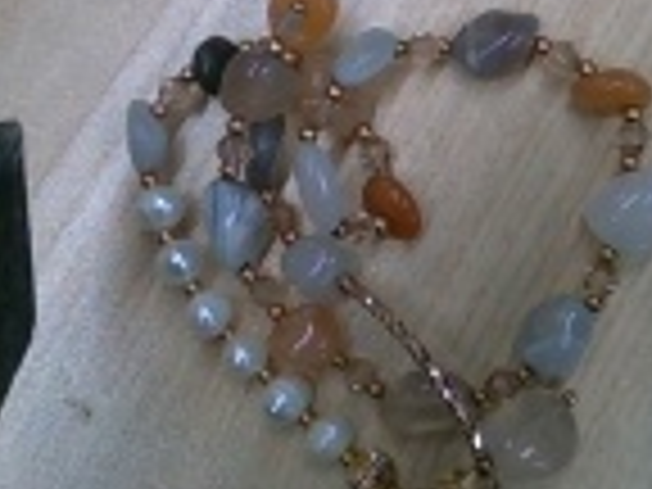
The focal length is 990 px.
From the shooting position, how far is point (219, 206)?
122 mm

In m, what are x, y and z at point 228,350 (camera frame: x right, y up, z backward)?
(-0.012, -0.013, -0.124)

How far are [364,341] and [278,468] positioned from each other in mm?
19

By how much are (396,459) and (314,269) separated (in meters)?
0.025

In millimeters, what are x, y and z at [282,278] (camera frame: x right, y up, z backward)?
(-6, -4, -123)

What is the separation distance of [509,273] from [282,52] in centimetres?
3.8

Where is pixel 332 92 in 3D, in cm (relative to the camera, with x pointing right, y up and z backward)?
(0.1, 1.9, -12.0)

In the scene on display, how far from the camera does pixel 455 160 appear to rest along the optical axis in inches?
4.80

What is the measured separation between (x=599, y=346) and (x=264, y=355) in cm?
4.0

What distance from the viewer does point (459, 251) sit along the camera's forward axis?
0.122 m

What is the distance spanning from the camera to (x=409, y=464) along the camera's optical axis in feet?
0.405

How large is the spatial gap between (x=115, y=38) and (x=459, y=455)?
0.220 ft

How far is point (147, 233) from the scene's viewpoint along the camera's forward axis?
124 mm

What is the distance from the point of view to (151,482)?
126 millimetres

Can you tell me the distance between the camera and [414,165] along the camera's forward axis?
0.122m

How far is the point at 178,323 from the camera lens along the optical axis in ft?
0.409

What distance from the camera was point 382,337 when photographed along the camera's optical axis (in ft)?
0.404
